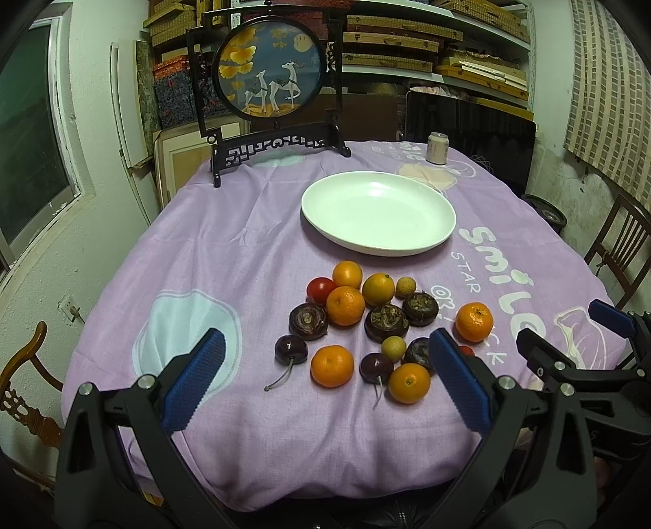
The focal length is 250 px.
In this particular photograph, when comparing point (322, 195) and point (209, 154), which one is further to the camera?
point (209, 154)

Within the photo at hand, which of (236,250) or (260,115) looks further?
(260,115)

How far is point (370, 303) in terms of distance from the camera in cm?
27.0

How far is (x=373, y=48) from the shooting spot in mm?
987

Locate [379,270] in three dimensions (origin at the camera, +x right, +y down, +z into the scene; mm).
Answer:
(71, 16, 323)

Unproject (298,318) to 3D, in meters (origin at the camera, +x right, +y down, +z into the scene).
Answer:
(-0.028, 0.060, 0.247)

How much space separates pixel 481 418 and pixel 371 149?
0.791 meters

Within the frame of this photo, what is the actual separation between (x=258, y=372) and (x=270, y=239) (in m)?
0.203

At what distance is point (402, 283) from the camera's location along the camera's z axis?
10.94 inches

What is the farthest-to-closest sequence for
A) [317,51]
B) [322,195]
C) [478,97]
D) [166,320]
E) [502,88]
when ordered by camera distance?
[478,97] > [502,88] > [317,51] > [322,195] > [166,320]

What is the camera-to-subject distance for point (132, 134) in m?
1.003

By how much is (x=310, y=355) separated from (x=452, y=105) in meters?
1.454

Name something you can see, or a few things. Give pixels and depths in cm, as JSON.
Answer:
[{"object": "red tomato", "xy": [320, 290], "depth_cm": 26.8}, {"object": "framed round screen", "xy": [269, 73], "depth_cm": 49.5}, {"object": "table", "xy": [212, 252], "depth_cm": 35.2}]

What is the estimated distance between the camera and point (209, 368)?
9.1 centimetres

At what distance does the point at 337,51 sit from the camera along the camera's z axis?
20.25 inches

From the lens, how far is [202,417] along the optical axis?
6.66 inches

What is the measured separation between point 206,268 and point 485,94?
1.789m

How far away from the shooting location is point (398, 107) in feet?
3.841
